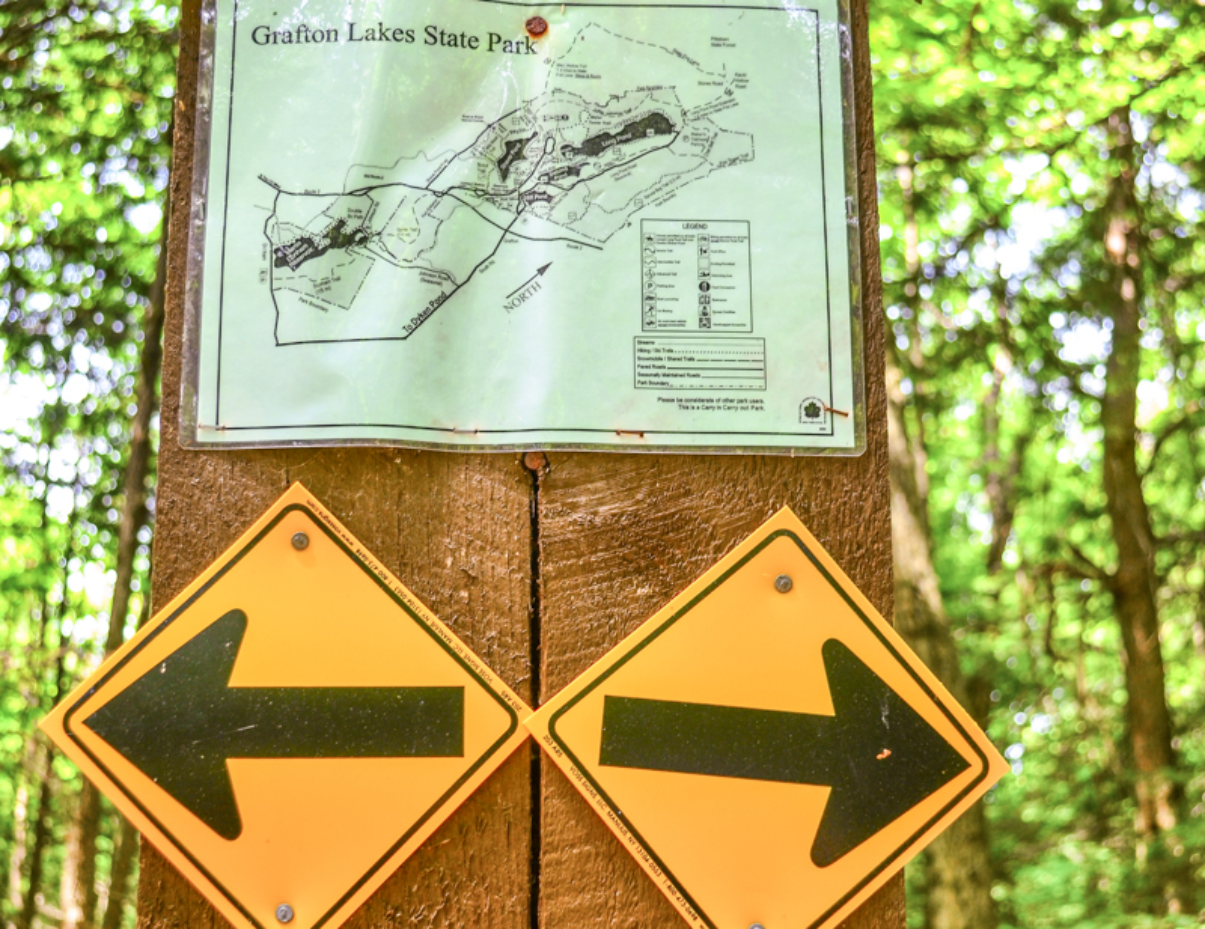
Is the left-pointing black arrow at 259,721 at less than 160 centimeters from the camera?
Yes
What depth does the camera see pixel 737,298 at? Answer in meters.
Approximately 0.702 meters.
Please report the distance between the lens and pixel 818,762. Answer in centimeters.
Maybe 67.3 centimeters.
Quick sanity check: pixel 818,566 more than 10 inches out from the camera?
Yes
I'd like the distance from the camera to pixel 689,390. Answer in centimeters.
About 69.6 centimeters from the camera.
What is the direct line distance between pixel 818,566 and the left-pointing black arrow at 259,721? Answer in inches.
Looks like 10.2 inches.
